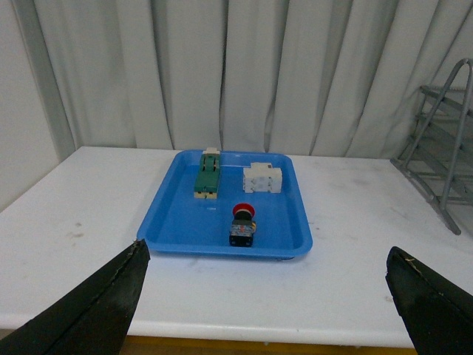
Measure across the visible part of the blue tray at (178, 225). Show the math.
Actual size ≈ 26.0 cm
Edges: (154, 199), (303, 207)
Size in pixels = sqrt((303 - 154)^2 + (207 - 199)^2) = 149 px
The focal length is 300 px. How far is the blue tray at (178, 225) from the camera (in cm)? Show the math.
Distance from the camera = focal length * actual size / size in pixels = 300 * 26.0 / 149 = 52.3 cm
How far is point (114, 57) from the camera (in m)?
0.623
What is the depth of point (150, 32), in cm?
58.8
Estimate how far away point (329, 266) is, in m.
0.442
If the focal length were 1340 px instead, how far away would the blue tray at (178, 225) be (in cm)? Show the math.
Distance from the camera = focal length * actual size / size in pixels = 1340 * 26.0 / 149 = 233.8 cm
